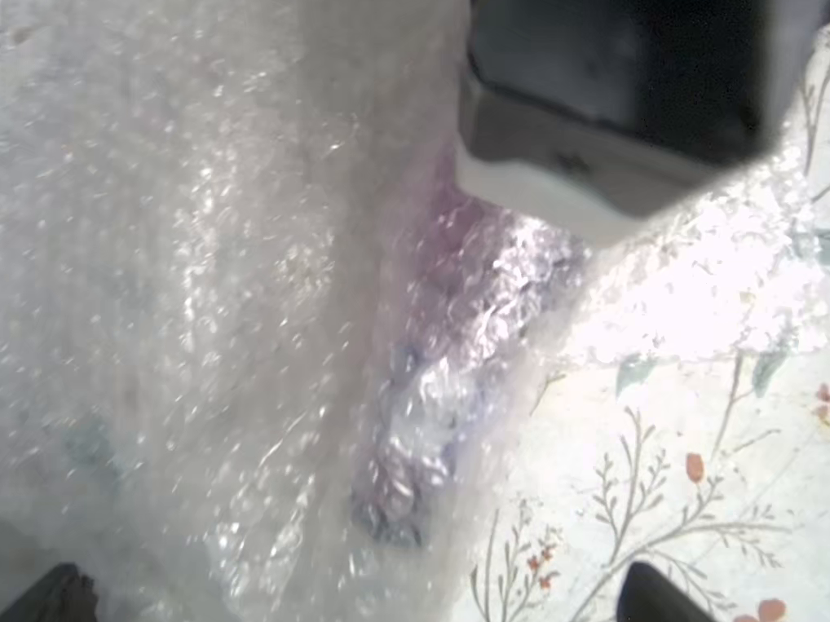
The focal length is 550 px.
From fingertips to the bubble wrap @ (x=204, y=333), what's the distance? 13.3 cm.
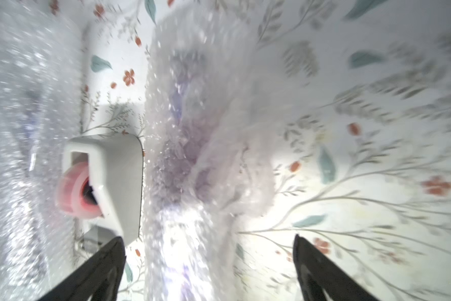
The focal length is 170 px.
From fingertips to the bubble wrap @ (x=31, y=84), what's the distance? 22.5 cm.
